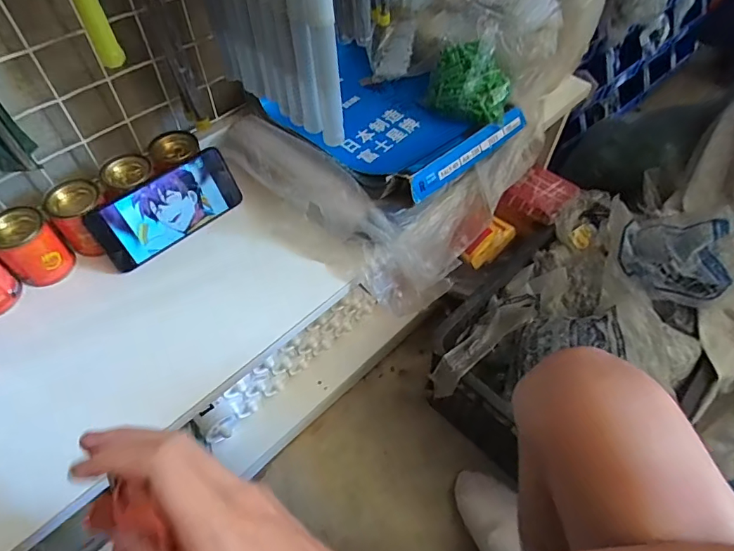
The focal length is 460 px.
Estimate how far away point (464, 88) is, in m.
0.537
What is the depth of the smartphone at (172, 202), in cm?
51.9
